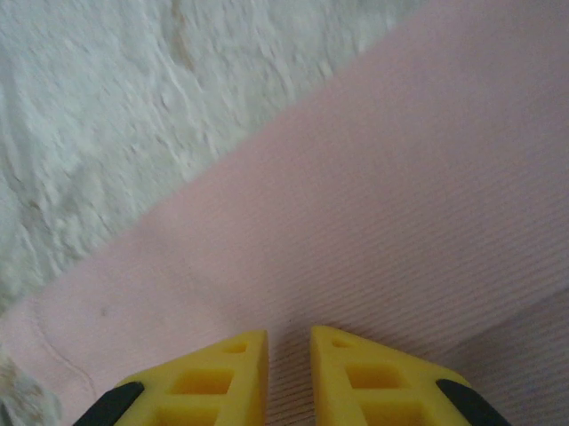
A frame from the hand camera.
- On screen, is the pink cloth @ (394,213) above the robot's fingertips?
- Yes.
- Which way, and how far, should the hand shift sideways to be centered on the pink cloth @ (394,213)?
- 2.7 cm to the right.
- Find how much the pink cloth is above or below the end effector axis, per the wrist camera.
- A correction of 3.3 cm up.
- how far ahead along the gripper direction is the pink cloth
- Estimated 1.3 cm.
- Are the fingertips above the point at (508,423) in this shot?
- Yes.
